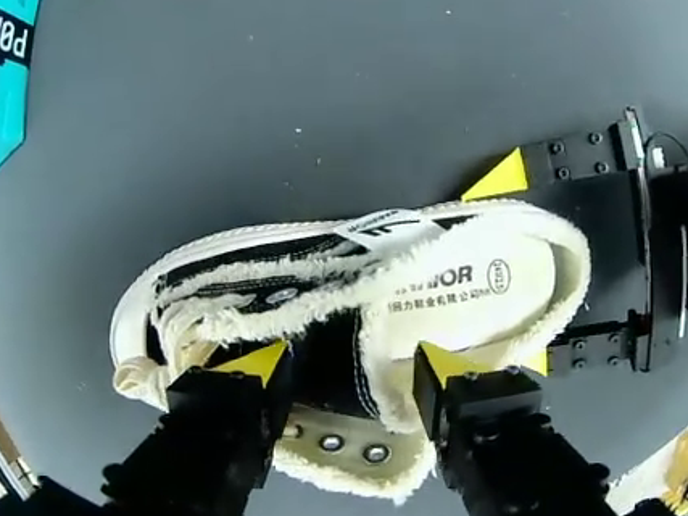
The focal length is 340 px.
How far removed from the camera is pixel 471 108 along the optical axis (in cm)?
16.9

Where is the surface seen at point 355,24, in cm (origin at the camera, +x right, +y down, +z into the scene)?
(0.6, -13.8, 16.8)

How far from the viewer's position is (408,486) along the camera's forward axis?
91 mm

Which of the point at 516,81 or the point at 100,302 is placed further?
the point at 100,302

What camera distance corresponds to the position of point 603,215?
0.17 meters

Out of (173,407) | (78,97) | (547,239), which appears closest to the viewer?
(173,407)

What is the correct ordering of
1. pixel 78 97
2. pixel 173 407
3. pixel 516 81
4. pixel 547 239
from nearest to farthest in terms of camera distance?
pixel 173 407 < pixel 547 239 < pixel 516 81 < pixel 78 97

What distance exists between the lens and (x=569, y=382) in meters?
0.19

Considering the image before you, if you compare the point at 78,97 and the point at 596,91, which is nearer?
the point at 596,91

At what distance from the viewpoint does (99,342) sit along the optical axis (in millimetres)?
218

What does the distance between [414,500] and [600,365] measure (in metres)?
0.17

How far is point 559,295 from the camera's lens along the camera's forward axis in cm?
14.2

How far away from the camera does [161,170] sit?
0.19m

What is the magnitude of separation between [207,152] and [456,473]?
0.653 ft

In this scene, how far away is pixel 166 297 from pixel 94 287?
0.439 ft

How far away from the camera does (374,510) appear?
215mm

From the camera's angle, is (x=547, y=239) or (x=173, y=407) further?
(x=547, y=239)

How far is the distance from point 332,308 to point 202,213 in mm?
130

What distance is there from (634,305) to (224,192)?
284mm

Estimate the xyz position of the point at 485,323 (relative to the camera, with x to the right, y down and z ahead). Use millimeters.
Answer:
(69, 33, 156)

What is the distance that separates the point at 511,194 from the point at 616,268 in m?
0.11

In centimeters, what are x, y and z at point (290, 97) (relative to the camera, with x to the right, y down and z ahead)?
(-3.1, -9.1, 17.8)

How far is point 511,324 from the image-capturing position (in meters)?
0.15
